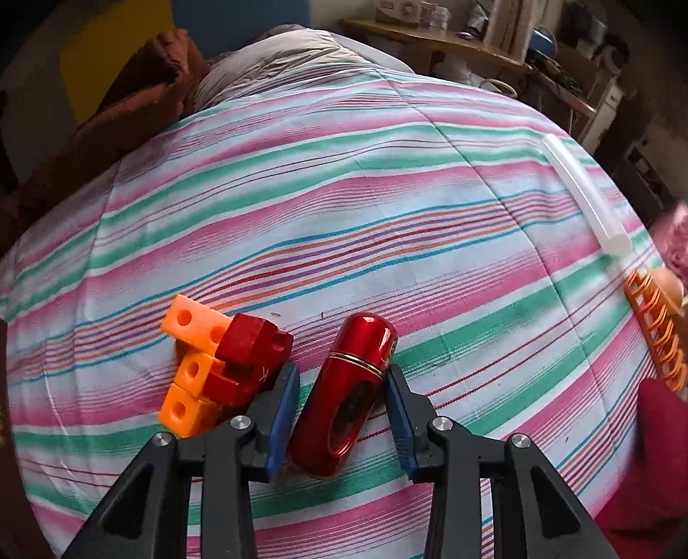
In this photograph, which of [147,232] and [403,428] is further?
[147,232]

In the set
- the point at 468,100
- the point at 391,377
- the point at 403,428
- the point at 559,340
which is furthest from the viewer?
the point at 468,100

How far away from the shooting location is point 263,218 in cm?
16.3

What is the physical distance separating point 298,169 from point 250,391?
6.06 inches

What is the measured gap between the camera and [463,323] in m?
0.132

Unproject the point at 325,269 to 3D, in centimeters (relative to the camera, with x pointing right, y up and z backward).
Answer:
(-1.0, 0.5, -14.6)

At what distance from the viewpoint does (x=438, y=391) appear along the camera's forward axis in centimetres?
11.5

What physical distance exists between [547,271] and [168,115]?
14.72 inches

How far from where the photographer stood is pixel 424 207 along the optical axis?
0.170 meters

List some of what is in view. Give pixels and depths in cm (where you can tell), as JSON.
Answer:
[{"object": "orange blocks", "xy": [188, 376], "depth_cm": 9.7}, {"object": "orange rack", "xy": [658, 337]}, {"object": "glossy red capsule", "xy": [346, 398], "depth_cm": 9.2}, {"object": "white tube", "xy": [584, 191]}]

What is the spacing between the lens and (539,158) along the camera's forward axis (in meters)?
0.221

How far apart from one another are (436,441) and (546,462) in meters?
0.037

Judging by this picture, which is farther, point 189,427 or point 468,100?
point 468,100

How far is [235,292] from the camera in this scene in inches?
5.46

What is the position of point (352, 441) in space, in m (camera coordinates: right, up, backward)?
(0.003, -0.061, -0.090)

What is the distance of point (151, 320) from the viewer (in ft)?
0.422

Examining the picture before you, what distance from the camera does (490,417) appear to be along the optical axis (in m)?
0.106

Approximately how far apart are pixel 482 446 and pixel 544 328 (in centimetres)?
10.4
